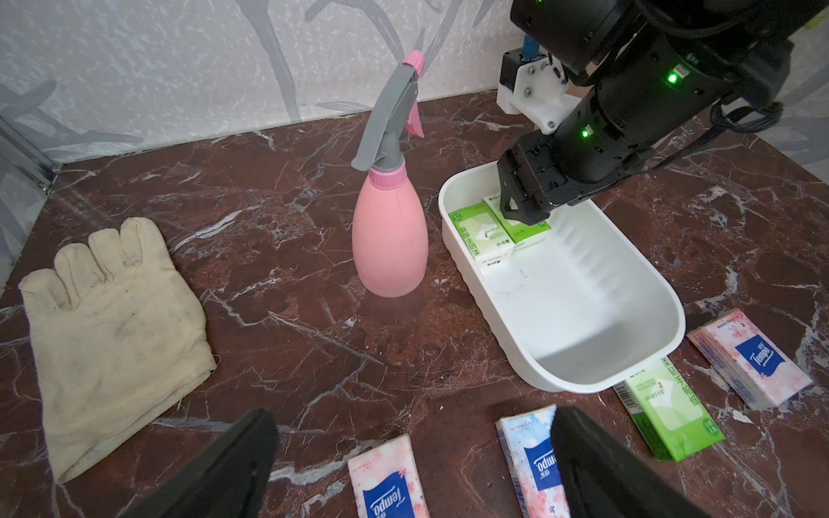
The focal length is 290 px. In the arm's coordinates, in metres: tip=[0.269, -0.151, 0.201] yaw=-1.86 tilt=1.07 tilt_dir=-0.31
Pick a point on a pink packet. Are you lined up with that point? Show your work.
Pink packet: at (381, 470)
Where the gripper would land, going straight down: (407, 450)
Gap right in the image ~ -0.020 m
Gap up in the image ~ -0.012 m
Image right, in the arm's axes = (cos(yaw), sin(yaw)) = (cos(-1.86), sin(-1.86)) = (-0.285, -0.958)
Image up, in the arm's axes = (-sin(yaw), cos(yaw)) = (0.958, -0.285)
Move = gap right * image right + gap up * image up = -0.020 * (-0.285, -0.958) + (-0.012) * (0.958, -0.285) = (-0.006, 0.023) m
Goal = tip + move = (0.269, -0.151) + (-0.006, 0.023) = (0.263, -0.128) m
Distance to move = sqrt((-0.006)**2 + 0.023**2) = 0.024 m
Lined up (within 0.02 m)? 0.024 >= 0.02, so no
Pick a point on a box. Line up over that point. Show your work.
Box: at (522, 430)
Where the gripper would land, going straight down: (407, 450)
Gap right in the image ~ 0.095 m
Gap up in the image ~ 0.013 m
Image right, in the arm's axes = (cos(yaw), sin(yaw)) = (cos(-1.86), sin(-1.86)) = (-0.285, -0.958)
Image up, in the arm's axes = (-sin(yaw), cos(yaw)) = (0.958, -0.285)
Move = gap right * image right + gap up * image up = 0.095 * (-0.285, -0.958) + 0.013 * (0.958, -0.285) = (-0.015, -0.095) m
Goal = tip + move = (0.269, -0.151) + (-0.015, -0.095) = (0.254, -0.246) m
Distance to move = sqrt((-0.015)**2 + (-0.095)**2) = 0.096 m
Lined up before moving (within 0.02 m)? 0.096 >= 0.02, so no
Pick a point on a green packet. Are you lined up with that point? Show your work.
Green packet: at (675, 423)
Where the gripper would land, going straight down: (407, 450)
Gap right in the image ~ 0.225 m
Gap up in the image ~ 0.016 m
Image right, in the arm's axes = (cos(yaw), sin(yaw)) = (cos(-1.86), sin(-1.86)) = (-0.285, -0.958)
Image up, in the arm's axes = (-sin(yaw), cos(yaw)) = (0.958, -0.285)
Move = gap right * image right + gap up * image up = 0.225 * (-0.285, -0.958) + 0.016 * (0.958, -0.285) = (-0.049, -0.220) m
Goal = tip + move = (0.269, -0.151) + (-0.049, -0.220) = (0.220, -0.371) m
Distance to move = sqrt((-0.049)**2 + (-0.220)**2) = 0.225 m
Lined up (within 0.02 m)? 0.225 >= 0.02, so no
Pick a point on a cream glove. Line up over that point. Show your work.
Cream glove: at (113, 311)
Where the gripper would land, going straight down: (407, 450)
Gap right in the image ~ -0.315 m
Gap up in the image ~ 0.120 m
Image right, in the arm's axes = (cos(yaw), sin(yaw)) = (cos(-1.86), sin(-1.86)) = (-0.285, -0.958)
Image up, in the arm's axes = (-sin(yaw), cos(yaw)) = (0.958, -0.285)
Move = gap right * image right + gap up * image up = -0.315 * (-0.285, -0.958) + 0.120 * (0.958, -0.285) = (0.205, 0.268) m
Goal = tip + move = (0.269, -0.151) + (0.205, 0.268) = (0.474, 0.117) m
Distance to move = sqrt(0.205**2 + 0.268**2) = 0.337 m
Lined up before moving (within 0.02 m)? 0.337 >= 0.02, so no
